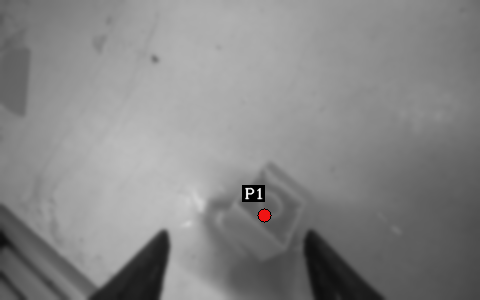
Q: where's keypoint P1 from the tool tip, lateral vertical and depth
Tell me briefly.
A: 1.5 cm right, 2.0 cm up and 0.1 cm forward from the fingertips.
